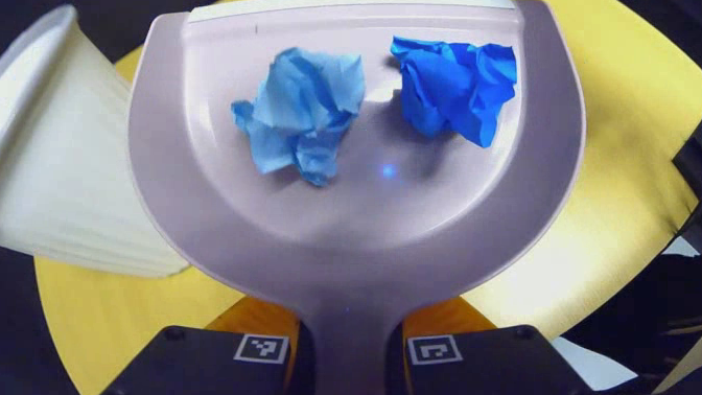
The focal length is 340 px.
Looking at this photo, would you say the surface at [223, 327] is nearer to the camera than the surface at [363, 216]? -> Yes.
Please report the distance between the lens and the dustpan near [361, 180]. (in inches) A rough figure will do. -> From the viewpoint of this photo, the dustpan near [361, 180] is 6 in away.
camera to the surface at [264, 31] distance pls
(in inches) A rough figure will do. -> From the lens, the surface at [264, 31] is about 5 in away.
